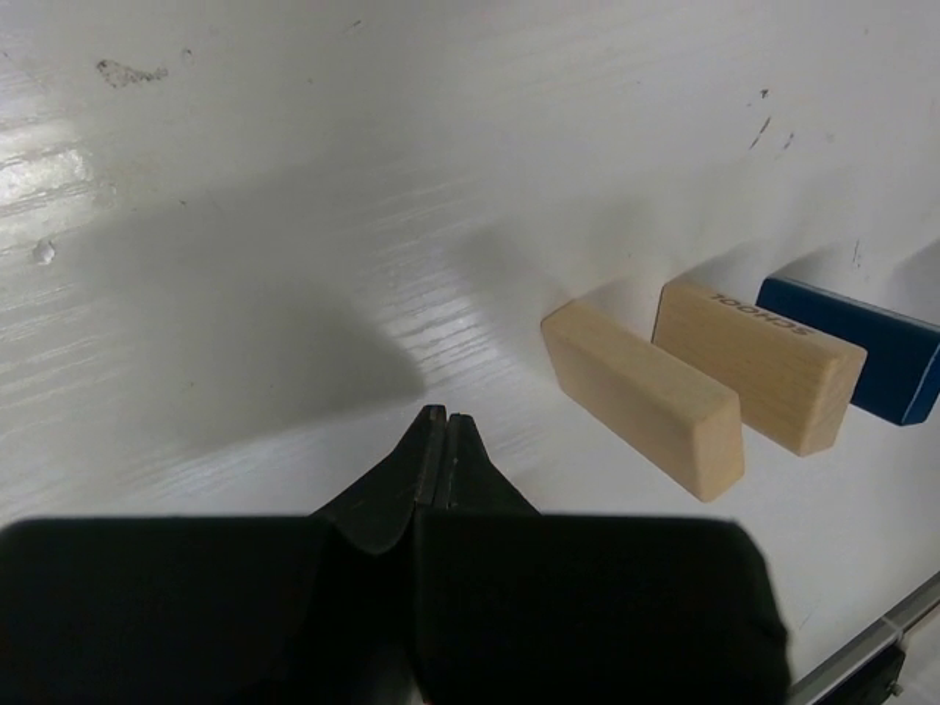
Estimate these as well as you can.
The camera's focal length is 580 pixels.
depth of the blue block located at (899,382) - 173 mm
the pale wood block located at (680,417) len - 64 mm
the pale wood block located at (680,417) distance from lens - 128 mm
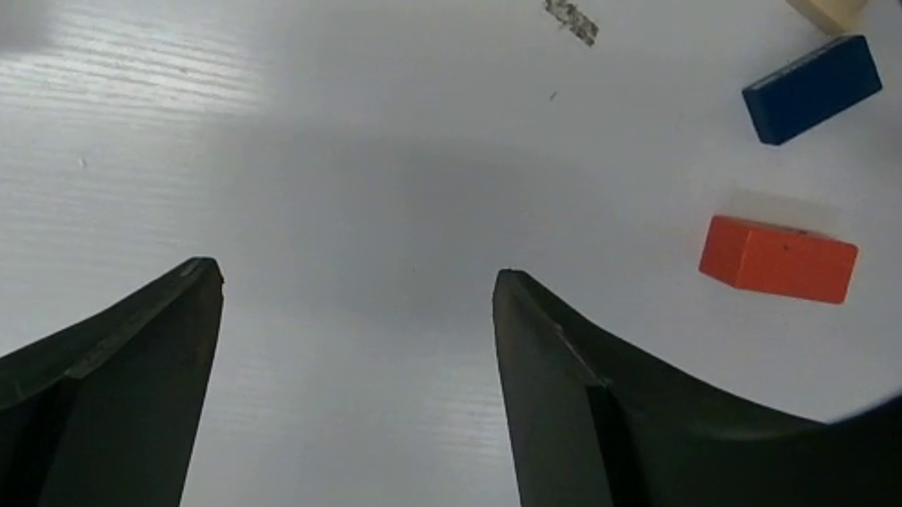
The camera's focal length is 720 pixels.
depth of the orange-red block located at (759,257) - 329 mm
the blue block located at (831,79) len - 63 mm
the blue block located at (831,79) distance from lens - 337 mm
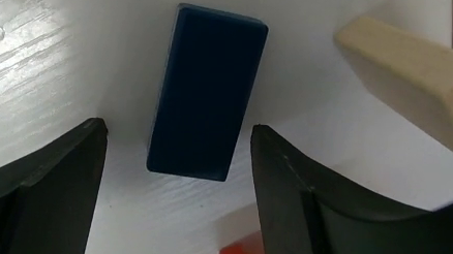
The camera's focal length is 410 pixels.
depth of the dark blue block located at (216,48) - 134 mm
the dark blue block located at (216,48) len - 60 mm
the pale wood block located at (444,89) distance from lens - 97 mm
